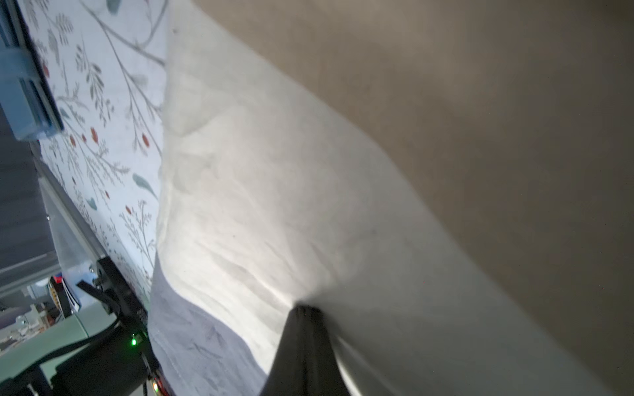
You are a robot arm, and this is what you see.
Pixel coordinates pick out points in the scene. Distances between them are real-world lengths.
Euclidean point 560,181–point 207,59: 9.8 cm
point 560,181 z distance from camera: 4.5 cm
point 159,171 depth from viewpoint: 13.0 cm
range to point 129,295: 23.0 cm
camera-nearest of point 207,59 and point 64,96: point 207,59
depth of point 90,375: 22.2 cm
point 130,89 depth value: 12.3 cm
